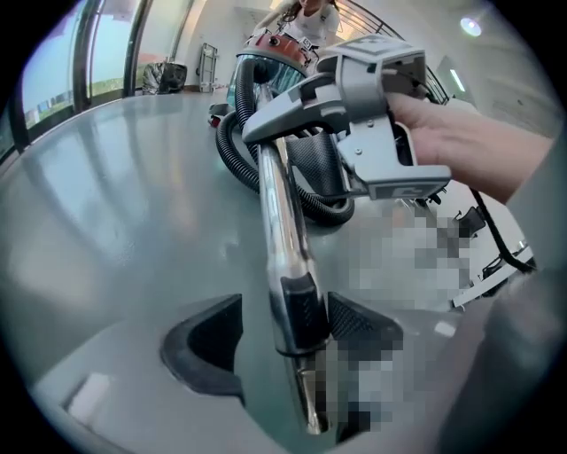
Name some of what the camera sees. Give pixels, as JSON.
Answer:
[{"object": "black collar", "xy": [306, 311]}]

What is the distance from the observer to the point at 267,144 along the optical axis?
5.87 inches

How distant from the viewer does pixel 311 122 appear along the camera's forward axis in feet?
0.392

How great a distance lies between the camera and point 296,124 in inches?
4.72
